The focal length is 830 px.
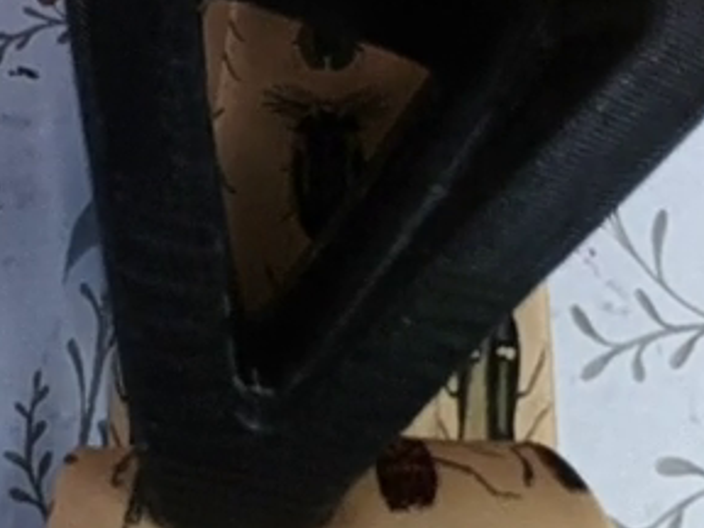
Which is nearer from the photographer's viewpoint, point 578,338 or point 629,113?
point 629,113

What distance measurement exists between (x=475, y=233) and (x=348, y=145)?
44mm

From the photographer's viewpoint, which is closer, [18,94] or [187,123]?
[187,123]

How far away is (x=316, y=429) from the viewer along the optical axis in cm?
7.4

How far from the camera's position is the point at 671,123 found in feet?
0.219

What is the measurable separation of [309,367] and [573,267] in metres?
0.080

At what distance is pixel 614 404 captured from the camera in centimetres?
13.1

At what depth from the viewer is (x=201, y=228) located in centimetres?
6.9

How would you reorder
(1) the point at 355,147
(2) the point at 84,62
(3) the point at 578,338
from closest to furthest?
(2) the point at 84,62 → (1) the point at 355,147 → (3) the point at 578,338

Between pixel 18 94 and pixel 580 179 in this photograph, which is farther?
pixel 18 94

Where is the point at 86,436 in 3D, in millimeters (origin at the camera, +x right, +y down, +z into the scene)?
(-40, 26, 119)

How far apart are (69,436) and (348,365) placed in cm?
6.5

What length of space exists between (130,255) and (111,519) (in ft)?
0.089

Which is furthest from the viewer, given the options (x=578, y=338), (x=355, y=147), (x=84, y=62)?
(x=578, y=338)

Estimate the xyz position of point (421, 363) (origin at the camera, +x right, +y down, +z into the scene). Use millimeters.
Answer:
(6, 9, 73)

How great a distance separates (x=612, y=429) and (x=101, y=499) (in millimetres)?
84

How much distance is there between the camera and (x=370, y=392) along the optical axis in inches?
2.88

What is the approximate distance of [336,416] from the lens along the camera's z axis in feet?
0.242

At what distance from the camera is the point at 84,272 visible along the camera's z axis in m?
0.130

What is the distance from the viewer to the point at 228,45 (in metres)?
0.114

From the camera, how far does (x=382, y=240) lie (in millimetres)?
73

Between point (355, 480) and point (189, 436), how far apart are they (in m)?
0.016

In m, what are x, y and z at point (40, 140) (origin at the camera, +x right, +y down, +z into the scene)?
(-0.055, -0.022, 0.139)
